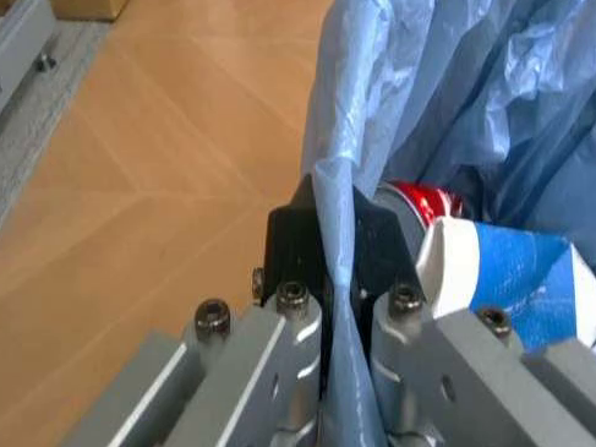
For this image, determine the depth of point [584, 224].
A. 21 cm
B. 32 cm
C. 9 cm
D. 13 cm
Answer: A
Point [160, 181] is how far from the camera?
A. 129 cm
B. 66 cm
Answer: B
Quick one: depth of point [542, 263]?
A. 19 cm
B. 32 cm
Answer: A
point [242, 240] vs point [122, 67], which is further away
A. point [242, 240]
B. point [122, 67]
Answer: B
